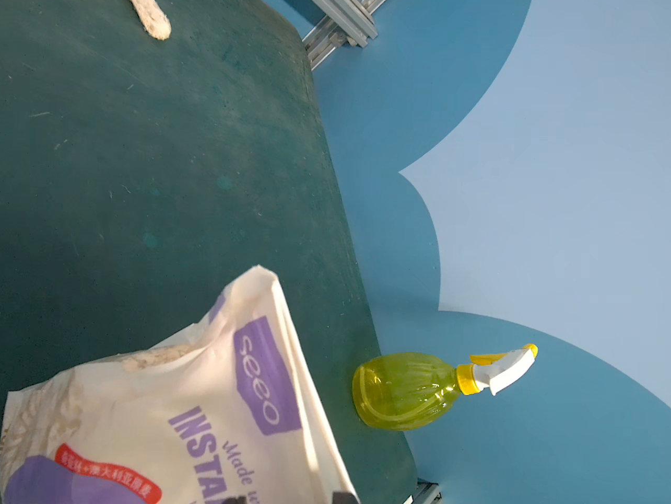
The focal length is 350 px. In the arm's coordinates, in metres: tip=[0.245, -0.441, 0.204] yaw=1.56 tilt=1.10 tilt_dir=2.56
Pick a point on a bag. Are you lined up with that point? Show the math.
Bag: at (100, 436)
Where the gripper would land if lowered vertically: (291, 495)
Offset right in the image ≈ -0.027 m
Offset up in the image ≈ 0.015 m
Image right, in the arm's axes = (cos(yaw), sin(yaw)) = (cos(1.56), sin(1.56)) = (0.011, 1.000)
Image up, in the arm's axes = (-sin(yaw), cos(yaw)) = (-1.000, 0.011)
Move = offset right × image right + offset up × image up = -0.027 × (0.011, 1.000) + 0.015 × (-1.000, 0.011) = (-0.015, -0.027) m
Goal = tip + move = (0.245, -0.441) + (-0.015, -0.027) = (0.230, -0.468) m
Length of the move = √((-0.015)² + (-0.027)²) = 0.031 m
Lined up (within 0.02 m)? 0.031 ≥ 0.02, so no
